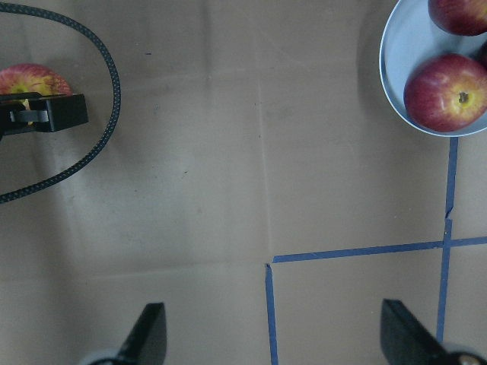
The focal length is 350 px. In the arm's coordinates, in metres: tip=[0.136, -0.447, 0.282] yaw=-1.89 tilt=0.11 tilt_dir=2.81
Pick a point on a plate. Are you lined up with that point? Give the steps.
Plate: pixel (413, 39)
Spot straight below the gripper: (255, 182)
Error right in the picture ≈ 0.176 m
Error up in the picture ≈ 0.163 m
Picture right, in the arm's axes = (cos(yaw), sin(yaw)) = (cos(-1.89), sin(-1.89)) = (-0.314, -0.949)
Picture up, in the arm's axes = (-sin(yaw), cos(yaw)) = (0.949, -0.314)
Move = error right * picture right + error up * picture up = 0.176 * (-0.314, -0.949) + 0.163 * (0.949, -0.314) = (0.099, -0.218) m
New position = tip + move = (0.136, -0.447) + (0.099, -0.218) = (0.235, -0.665) m
Length of the move = sqrt(0.099^2 + (-0.218)^2) = 0.239 m
Lined up (within 0.02 m)? 0.239 >= 0.02, so no
